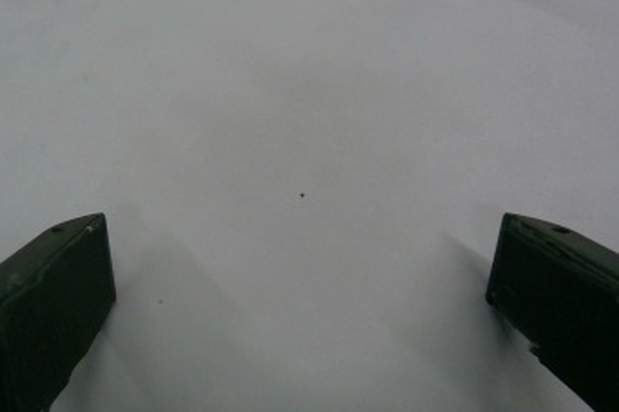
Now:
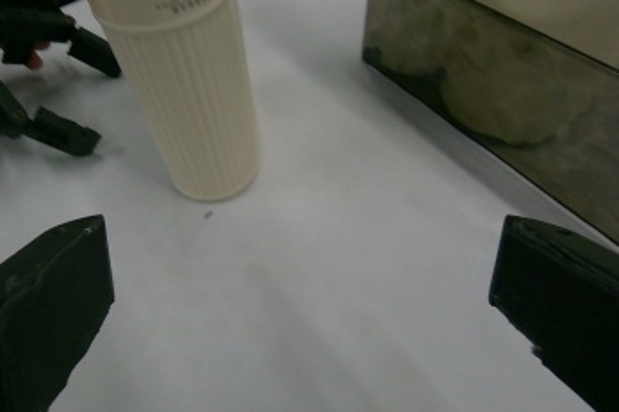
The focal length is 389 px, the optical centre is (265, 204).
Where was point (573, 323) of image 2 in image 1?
on the gripper
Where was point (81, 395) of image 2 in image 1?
out of view
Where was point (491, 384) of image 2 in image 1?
[236, 30]
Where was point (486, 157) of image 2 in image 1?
out of view
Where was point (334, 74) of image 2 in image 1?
out of view
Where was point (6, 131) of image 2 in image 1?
out of view
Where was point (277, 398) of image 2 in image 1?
out of view
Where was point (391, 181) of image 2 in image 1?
out of view
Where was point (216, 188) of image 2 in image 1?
out of view
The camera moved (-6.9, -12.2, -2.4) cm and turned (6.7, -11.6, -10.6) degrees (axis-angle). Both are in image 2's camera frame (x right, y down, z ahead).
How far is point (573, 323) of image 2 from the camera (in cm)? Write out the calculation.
Same point in image 1: it moves with the camera, so can't triangulate
Depth by eye ~ 6.7 cm
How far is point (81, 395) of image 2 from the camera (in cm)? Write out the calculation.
Same point in image 1: out of view, so can't triangulate
Depth by eye ~ 18.1 cm
